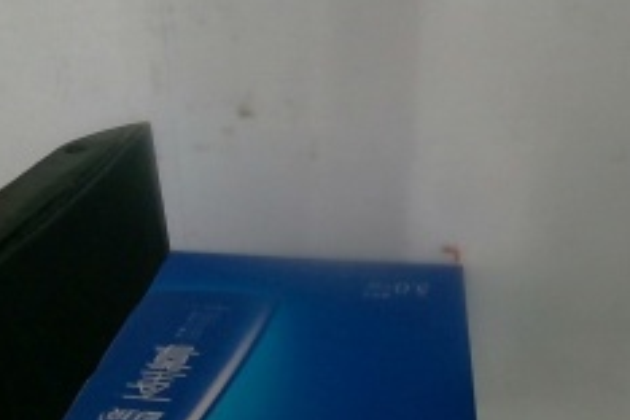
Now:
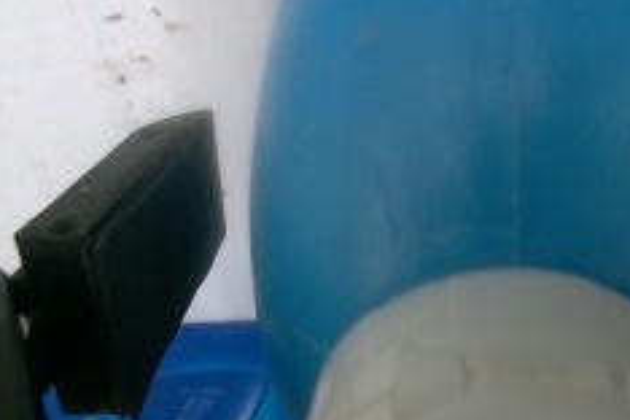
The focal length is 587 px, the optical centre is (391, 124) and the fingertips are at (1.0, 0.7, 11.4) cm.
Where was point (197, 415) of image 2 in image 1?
[202, 326]
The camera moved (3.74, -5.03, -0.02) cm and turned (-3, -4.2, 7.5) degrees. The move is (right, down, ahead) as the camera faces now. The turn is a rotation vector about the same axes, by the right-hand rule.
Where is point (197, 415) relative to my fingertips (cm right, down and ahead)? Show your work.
Same point in image 1: (202, 326)
Lens distortion: small
With the camera's turn undone = (202, 326) rotated by (3, 4.2, -7.5) degrees = (276, 308)
Disparity in y = 308 - 415 = -107 px
Pixels from centre = 308 - 124 = 184 px
Depth = (focal length · move down - pixels from centre · move ahead) / disparity = (587 · (-5.03) - 184 · (-0.02)) / (-107) = (-2952.61 - (-3.68)) / (-107) = -2948.93 / (-107) = 27.6 cm
Right of the camera = (x - centre x) · depth / focal length = (197 - 391) · 27.6 / 587 = -9.1 cm
Down from the camera = (y - centre y) · depth / focal length = (415 - 124) · 27.6 / 587 = 13.7 cm
Offset = (right, down, depth) - fingertips = (-9.1, 13.7, 27.6) - (1.0, 0.7, 11.4) = (-10.1, 13.0, 16.2) cm
Would closing now pinch that exact spot? no
